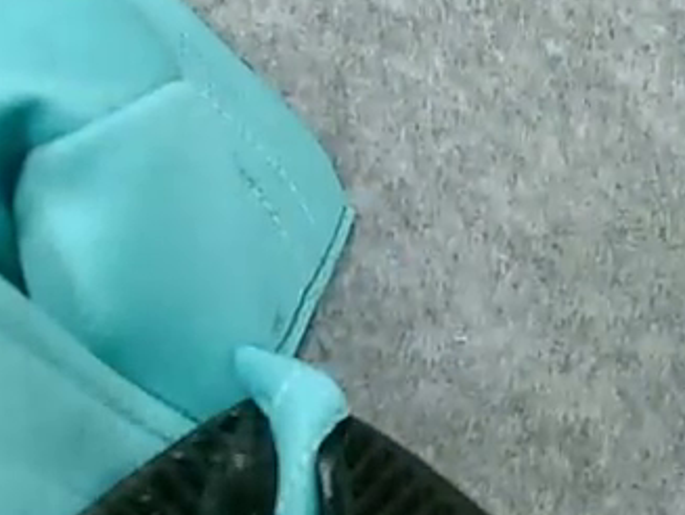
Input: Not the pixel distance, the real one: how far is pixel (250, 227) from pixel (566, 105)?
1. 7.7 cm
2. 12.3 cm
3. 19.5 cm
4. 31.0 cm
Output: 1
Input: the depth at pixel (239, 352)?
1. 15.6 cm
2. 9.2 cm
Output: 1
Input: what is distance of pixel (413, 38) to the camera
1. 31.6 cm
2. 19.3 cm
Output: 2
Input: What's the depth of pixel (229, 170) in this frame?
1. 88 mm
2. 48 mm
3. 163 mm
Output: 3
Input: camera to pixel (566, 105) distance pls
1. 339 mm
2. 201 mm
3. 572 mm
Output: 2
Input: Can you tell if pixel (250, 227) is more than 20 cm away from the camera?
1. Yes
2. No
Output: 2
